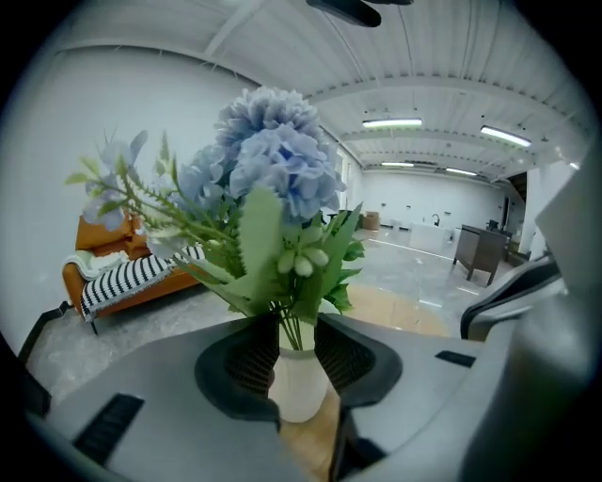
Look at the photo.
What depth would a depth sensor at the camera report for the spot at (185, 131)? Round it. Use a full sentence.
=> The range from the camera to the spot at (185, 131) is 105cm.
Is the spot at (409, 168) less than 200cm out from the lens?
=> Nope
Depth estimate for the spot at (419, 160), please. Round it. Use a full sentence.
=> The camera's distance to the spot at (419, 160) comes out to 354cm.
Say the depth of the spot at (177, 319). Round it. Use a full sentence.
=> Judging by eye, the spot at (177, 319) is 78cm from the camera.
